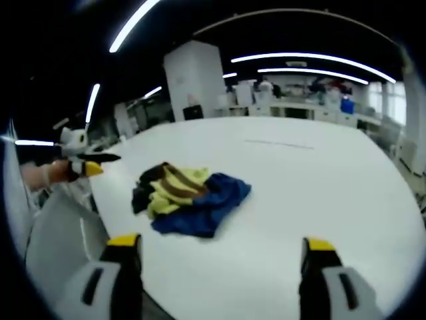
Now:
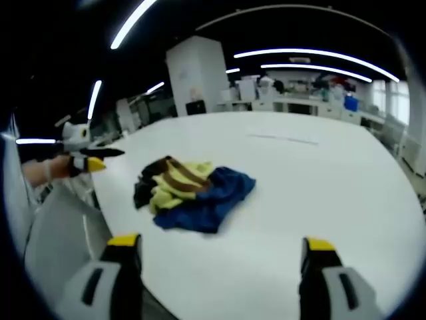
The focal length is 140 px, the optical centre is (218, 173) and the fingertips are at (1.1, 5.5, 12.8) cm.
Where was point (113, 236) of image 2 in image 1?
[111, 239]
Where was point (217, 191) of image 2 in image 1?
[213, 196]
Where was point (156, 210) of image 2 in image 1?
[153, 215]
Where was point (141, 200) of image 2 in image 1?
[139, 205]
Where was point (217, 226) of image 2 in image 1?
[214, 231]
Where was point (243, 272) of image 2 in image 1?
[240, 274]
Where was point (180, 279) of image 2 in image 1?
[178, 281]
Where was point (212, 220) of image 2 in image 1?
[208, 225]
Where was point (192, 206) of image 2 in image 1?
[188, 211]
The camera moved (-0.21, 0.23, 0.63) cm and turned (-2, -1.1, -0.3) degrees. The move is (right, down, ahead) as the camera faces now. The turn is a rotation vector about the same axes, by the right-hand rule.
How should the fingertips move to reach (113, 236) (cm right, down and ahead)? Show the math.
Match in image 1: (111, 239)
Lens distortion: too large to triangulate
Estimated depth ≈ 21.0 cm
Right of the camera ≈ -22.2 cm
Down from the camera ≈ 13.3 cm
From the fingertips = (right, down, depth) − fingertips = (-22.2, 13.3, 21.0) − (1.1, 5.5, 12.8) = (-23.3, 7.8, 8.2) cm
Between the fingers? no
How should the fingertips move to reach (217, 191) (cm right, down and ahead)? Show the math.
Match in image 1: (213, 196)
Lens distortion: small
With the camera's turn undone = (213, 196) rotated by (2, 1.1, 0.3) degrees = (216, 191)
Shift in x = 216 − 217 = -1 px, too small to triangulate
Estimated depth ≈ 24.3 cm
Right of the camera = (x − centre x) × depth ÷ focal length = (217 − 218) × 24.3 ÷ 140 = -0.2 cm
Down from the camera = (y − centre y) × depth ÷ focal length = (191 − 173) × 24.3 ÷ 140 = 3.1 cm
From the fingertips = (right, down, depth) − fingertips = (-0.2, 3.1, 24.3) − (1.1, 5.5, 12.8) = (-1.3, -2.4, 11.5) cm
Between the fingers? no
